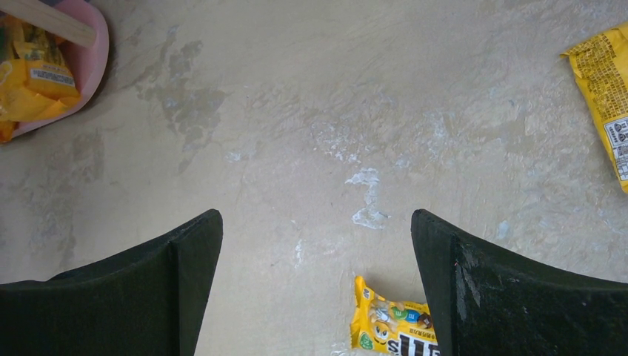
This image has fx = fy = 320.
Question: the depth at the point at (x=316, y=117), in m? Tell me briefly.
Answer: Measured from the camera, the point at (x=316, y=117) is 0.337 meters away.

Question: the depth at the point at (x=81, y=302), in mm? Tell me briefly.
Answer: Measured from the camera, the point at (x=81, y=302) is 61 millimeters away.

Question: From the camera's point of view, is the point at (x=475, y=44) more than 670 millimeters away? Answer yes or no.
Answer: no

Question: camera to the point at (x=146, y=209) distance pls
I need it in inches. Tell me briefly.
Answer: Measured from the camera, the point at (x=146, y=209) is 16.7 inches away.

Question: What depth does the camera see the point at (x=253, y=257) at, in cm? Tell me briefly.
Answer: From the viewpoint of this photo, the point at (x=253, y=257) is 35.2 centimeters away.

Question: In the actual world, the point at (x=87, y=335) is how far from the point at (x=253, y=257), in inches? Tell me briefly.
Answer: The distance of the point at (x=87, y=335) from the point at (x=253, y=257) is about 11.6 inches.

